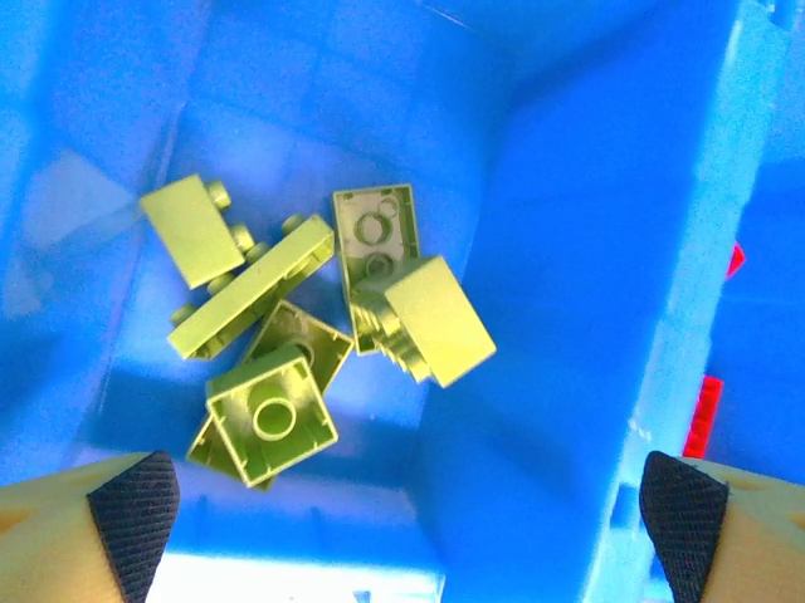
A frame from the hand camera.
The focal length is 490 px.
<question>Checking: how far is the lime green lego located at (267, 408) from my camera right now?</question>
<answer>about 158 mm</answer>
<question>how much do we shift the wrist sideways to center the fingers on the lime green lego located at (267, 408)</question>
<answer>46 mm to the left</answer>
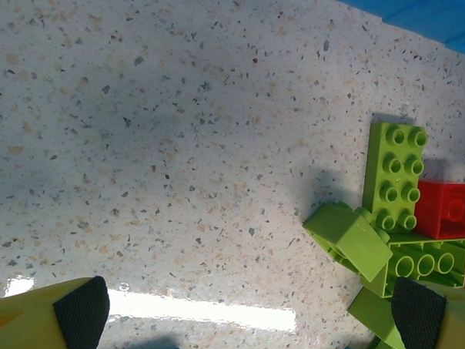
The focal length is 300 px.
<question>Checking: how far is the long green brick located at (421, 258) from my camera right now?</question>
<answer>about 169 mm</answer>
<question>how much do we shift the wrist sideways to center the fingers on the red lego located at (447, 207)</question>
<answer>113 mm to the right</answer>
